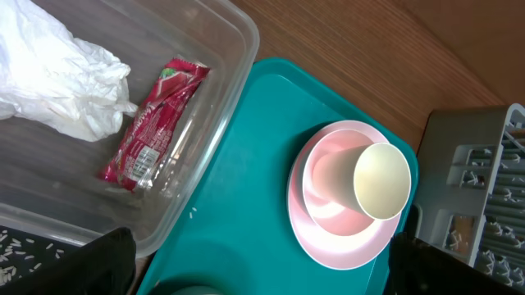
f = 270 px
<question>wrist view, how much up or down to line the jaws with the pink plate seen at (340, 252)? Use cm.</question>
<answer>down 19.9</answer>
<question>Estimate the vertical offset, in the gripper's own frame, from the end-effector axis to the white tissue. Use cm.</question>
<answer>up 2.7</answer>
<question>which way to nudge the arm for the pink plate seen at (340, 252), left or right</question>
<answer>right</answer>
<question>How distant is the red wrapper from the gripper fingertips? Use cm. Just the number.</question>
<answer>18.7</answer>
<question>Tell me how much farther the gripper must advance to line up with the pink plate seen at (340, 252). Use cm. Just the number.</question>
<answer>17.7</answer>
